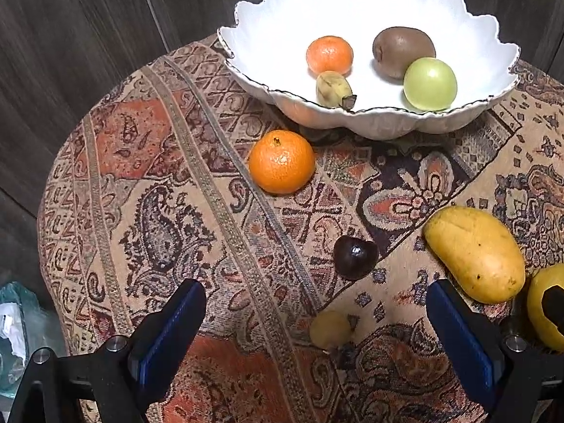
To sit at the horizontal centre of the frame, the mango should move left.
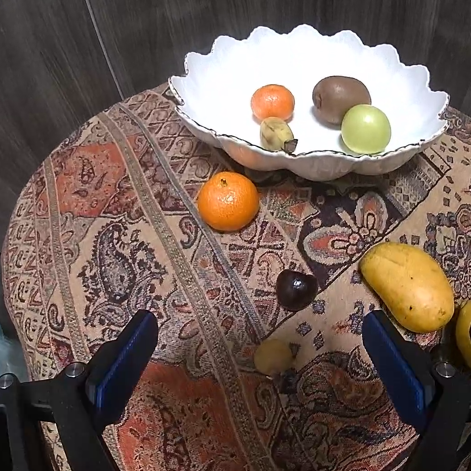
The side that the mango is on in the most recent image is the right.
